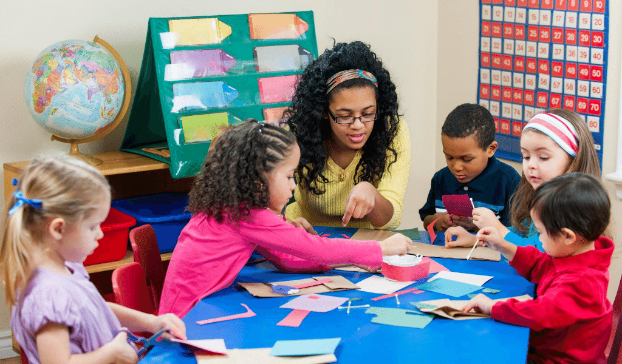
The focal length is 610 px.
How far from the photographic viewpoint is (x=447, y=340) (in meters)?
1.29

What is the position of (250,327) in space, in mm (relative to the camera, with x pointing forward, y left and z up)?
(1387, 138, -334)

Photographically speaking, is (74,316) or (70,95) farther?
(70,95)

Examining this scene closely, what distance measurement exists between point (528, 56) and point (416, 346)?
2.30 metres

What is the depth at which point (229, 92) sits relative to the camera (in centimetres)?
273

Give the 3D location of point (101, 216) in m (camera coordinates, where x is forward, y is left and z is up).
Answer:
(1.24, 0.43, -0.07)

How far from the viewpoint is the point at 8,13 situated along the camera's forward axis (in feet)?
8.77

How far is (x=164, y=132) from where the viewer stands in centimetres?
293

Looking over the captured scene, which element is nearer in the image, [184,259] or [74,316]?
[74,316]

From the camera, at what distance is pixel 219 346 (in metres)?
1.27

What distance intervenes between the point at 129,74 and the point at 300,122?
1040 millimetres

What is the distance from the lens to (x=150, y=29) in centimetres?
259

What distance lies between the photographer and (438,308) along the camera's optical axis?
142cm

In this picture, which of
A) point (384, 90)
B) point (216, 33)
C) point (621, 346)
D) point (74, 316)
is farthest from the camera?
point (216, 33)

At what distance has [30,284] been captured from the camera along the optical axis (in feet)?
3.85

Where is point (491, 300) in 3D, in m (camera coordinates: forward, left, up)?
(1.44, -0.43, -0.28)

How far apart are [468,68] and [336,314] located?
2.49 metres

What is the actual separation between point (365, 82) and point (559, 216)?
38.2 inches

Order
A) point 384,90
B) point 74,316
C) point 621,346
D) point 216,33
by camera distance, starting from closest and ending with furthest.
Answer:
point 74,316
point 621,346
point 384,90
point 216,33

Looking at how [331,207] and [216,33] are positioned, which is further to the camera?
[216,33]

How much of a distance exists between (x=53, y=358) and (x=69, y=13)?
81.8 inches

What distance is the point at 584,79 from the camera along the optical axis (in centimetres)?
279

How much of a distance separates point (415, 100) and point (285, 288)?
96.9 inches
